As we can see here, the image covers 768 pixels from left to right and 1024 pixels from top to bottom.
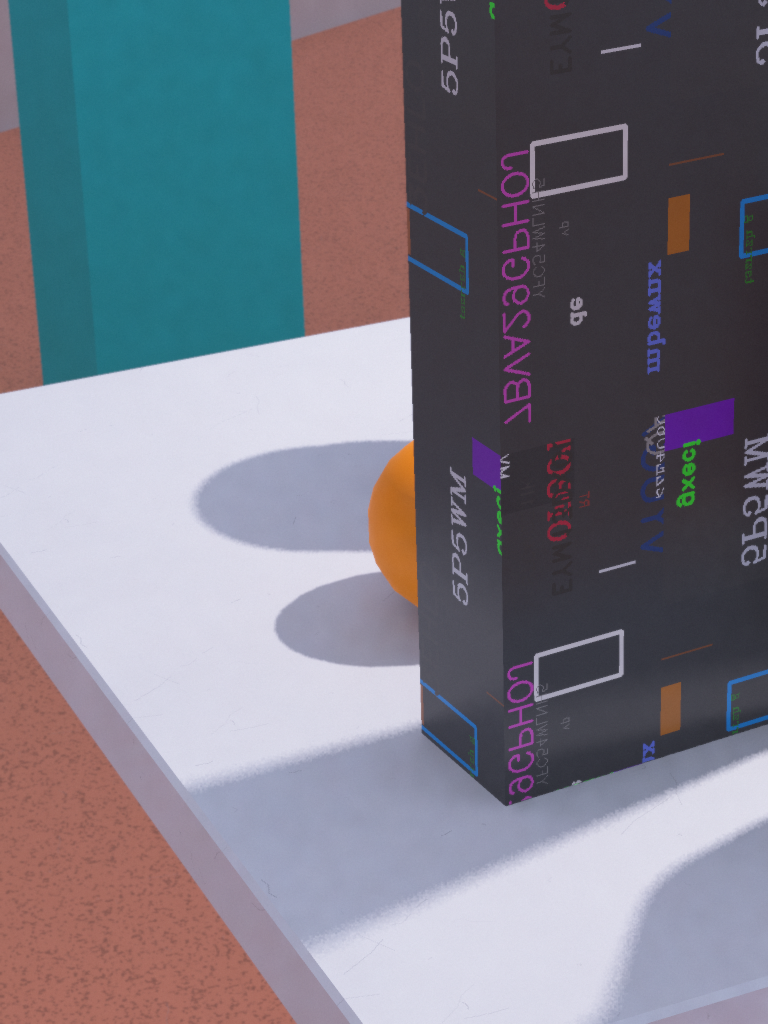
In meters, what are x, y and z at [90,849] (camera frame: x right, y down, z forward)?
(-0.281, 0.323, 2.537)

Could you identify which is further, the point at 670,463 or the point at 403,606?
the point at 403,606

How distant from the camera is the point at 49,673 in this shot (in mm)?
936

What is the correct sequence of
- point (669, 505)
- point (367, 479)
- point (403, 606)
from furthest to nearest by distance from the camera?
point (367, 479)
point (403, 606)
point (669, 505)

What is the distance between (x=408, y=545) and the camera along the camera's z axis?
0.88m

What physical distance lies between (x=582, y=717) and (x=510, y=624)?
45 millimetres

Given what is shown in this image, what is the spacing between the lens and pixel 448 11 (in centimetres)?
71.4

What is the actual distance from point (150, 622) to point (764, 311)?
256mm

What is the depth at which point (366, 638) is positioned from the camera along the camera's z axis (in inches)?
35.30

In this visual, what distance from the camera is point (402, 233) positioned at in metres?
4.16

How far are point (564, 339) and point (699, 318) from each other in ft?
0.15

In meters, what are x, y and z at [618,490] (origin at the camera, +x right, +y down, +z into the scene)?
(0.068, -0.006, 0.771)

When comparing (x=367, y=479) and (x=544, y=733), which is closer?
(x=544, y=733)

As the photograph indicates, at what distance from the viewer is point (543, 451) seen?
2.468 ft

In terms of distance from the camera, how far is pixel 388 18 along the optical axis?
5386 millimetres

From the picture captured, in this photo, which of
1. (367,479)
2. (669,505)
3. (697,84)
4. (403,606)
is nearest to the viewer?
(697,84)

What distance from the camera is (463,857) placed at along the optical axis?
770mm

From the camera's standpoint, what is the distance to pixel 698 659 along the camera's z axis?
810 millimetres

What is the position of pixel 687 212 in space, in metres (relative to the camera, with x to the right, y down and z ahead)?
(0.086, -0.084, 0.746)

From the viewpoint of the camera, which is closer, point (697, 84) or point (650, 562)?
point (697, 84)

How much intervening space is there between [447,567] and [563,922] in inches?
4.57

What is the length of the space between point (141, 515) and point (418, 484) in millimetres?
221

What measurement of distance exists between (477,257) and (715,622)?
14.9 cm
